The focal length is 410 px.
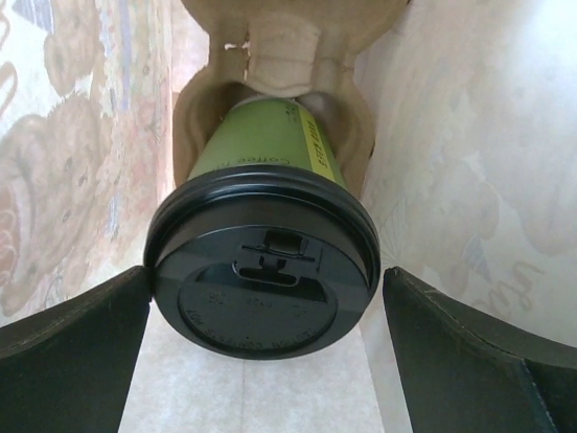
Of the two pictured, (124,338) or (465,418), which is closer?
(465,418)

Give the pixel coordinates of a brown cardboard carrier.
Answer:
(286, 40)

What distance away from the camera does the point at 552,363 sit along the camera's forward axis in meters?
0.062

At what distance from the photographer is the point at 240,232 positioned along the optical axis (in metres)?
0.120

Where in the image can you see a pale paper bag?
(62, 123)

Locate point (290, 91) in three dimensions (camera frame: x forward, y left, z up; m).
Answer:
(0.216, -0.001, 0.066)

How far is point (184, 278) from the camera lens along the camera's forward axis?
132 millimetres

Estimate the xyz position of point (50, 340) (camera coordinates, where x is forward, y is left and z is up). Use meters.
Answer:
(0.084, 0.050, -0.026)

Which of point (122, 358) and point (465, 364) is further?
point (122, 358)

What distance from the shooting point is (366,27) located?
21.2cm

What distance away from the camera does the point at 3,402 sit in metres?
0.070

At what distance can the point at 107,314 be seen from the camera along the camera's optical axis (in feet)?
0.362

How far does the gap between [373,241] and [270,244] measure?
39 mm

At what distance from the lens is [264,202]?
127 millimetres

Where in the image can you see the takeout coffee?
[263, 270]

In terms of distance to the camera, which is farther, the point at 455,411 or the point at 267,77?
the point at 267,77

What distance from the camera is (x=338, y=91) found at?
0.718 feet

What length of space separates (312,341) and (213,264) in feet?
0.169

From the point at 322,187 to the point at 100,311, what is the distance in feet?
0.242

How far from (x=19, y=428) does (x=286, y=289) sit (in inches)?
3.18
